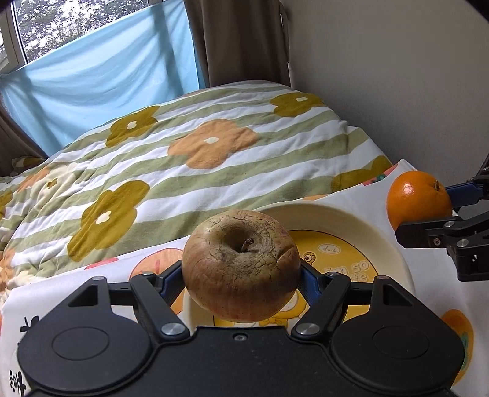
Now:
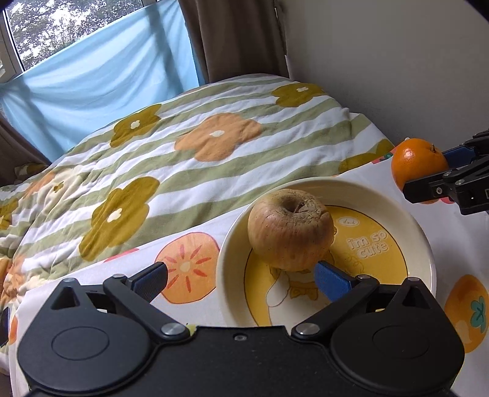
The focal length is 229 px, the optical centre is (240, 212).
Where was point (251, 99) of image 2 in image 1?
[248, 106]
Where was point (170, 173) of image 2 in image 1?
[161, 178]
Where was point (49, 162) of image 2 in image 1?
[46, 157]
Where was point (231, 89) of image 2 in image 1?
[229, 95]
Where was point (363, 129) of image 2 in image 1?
[360, 144]
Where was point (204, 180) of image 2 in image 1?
[194, 188]
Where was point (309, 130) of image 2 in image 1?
[304, 142]
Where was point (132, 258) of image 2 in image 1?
[110, 269]
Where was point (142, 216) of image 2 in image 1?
[130, 221]
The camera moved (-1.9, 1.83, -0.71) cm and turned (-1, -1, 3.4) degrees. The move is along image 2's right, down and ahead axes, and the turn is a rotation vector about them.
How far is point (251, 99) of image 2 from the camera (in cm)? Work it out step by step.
In image 1: (248, 106)
Lens distortion: too large to triangulate
Depth ≈ 84.8 cm
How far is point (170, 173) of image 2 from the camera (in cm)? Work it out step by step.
In image 1: (161, 178)
Lens distortion: small
With the camera's turn undone = (161, 178) rotated by (1, 1, -3.4) degrees = (163, 179)
Parallax in x = 163 − 170 = -7 px, too small to triangulate
Depth ≈ 62.7 cm
